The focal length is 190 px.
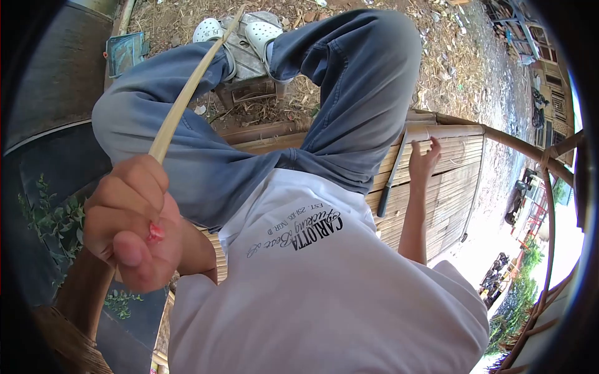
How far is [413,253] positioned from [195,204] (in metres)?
0.43

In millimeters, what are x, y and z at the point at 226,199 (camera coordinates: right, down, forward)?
(-116, 25, 301)

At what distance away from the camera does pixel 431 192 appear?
63.7 cm

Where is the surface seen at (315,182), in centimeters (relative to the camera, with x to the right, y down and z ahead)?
(3.2, -0.4, 33.9)

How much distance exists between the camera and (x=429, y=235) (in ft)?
2.42

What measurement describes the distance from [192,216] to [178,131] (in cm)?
13.9

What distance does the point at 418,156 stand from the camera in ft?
1.16

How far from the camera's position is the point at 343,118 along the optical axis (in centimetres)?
26.6

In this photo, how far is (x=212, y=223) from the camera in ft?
1.00

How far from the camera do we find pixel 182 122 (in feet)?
0.84

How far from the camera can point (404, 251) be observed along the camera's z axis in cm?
35.7

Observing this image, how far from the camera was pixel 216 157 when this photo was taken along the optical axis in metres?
0.28

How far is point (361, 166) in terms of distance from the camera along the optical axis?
0.31m

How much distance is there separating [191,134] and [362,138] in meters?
0.27

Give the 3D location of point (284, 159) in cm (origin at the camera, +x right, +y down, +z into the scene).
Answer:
(-2.1, -4.2, 33.0)
